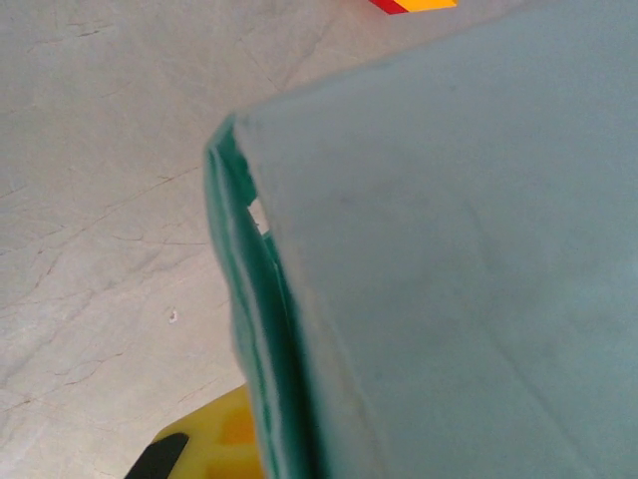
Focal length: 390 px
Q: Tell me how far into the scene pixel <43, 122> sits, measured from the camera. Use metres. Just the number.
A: 0.183
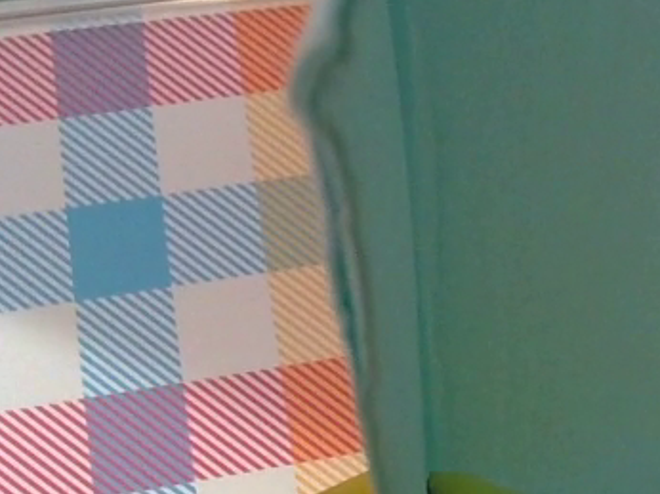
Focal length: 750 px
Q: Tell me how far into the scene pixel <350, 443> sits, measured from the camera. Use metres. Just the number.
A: 0.683
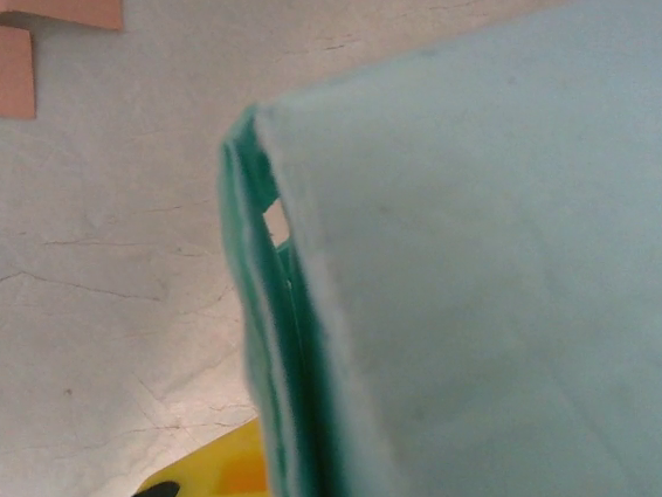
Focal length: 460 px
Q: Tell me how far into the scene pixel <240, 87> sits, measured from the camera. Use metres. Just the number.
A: 0.206
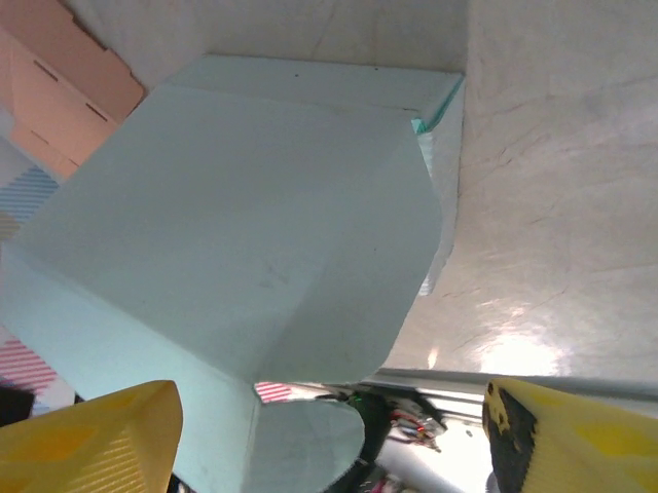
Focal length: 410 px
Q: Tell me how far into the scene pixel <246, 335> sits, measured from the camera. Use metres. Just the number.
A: 0.112
